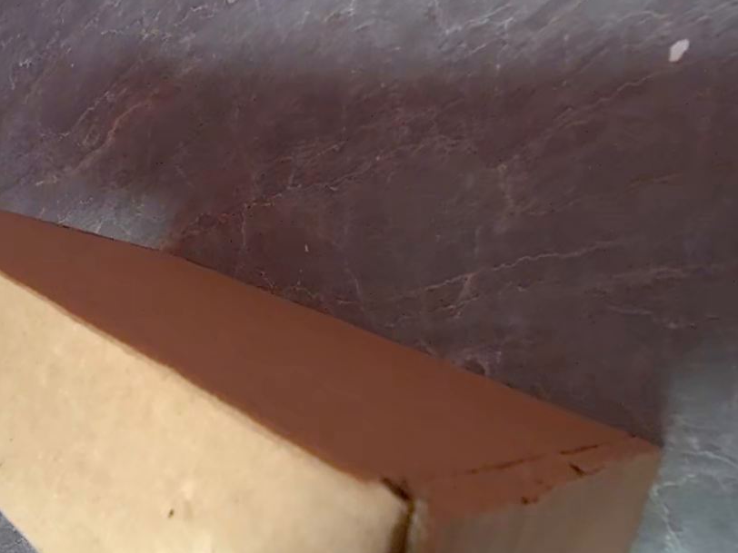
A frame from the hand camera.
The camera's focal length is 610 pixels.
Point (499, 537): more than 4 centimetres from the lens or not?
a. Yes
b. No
a. Yes
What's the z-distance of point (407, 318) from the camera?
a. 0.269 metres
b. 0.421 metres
a. 0.269 metres
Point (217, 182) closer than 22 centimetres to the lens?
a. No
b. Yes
a. No
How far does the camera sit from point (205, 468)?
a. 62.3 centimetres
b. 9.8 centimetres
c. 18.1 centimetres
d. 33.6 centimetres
b. 9.8 centimetres
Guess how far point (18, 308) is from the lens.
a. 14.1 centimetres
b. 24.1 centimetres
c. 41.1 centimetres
a. 14.1 centimetres
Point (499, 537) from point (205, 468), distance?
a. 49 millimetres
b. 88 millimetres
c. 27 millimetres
a. 49 millimetres
